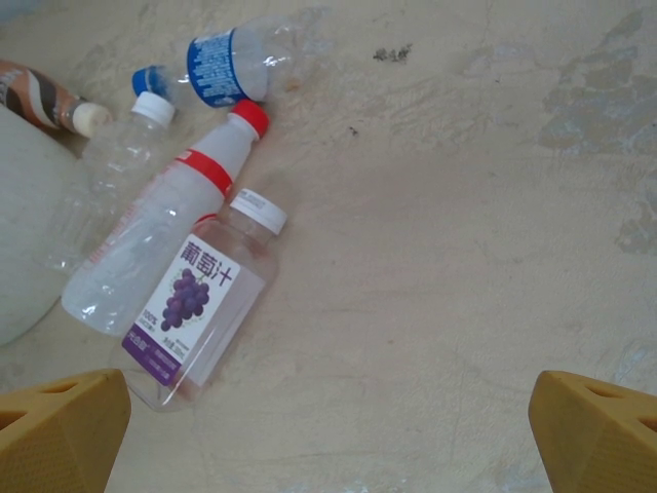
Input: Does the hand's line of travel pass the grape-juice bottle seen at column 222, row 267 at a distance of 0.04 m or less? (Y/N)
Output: N
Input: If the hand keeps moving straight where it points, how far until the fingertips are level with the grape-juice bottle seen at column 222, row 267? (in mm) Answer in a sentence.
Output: Ignoring sideways offset, the grape-juice bottle seen at column 222, row 267 is ahead of the fingertips along the gripper's pointing direction by 166 mm.
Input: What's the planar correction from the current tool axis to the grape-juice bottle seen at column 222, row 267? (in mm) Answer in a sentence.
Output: It's 73 mm left and 64 mm down in the gripper's frame.
